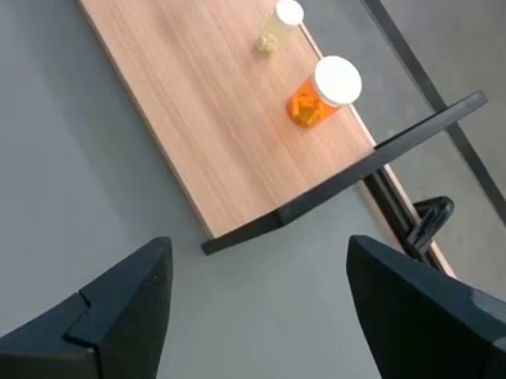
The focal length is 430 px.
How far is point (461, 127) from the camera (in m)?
1.626
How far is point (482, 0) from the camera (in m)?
1.831
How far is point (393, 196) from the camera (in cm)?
46.5
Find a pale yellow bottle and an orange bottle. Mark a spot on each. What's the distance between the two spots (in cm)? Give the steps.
Pale yellow bottle: pixel (287, 17), depth ~ 37.4 cm
Orange bottle: pixel (328, 91), depth ~ 36.1 cm
Offset across the image ~ 7.5 cm
Depth offset = 37.4 - 36.1 = 1.3 cm
Distance = sqrt(offset across the image**2 + depth offset**2) = sqrt(7.5**2 + 1.3**2) = 7.6 cm
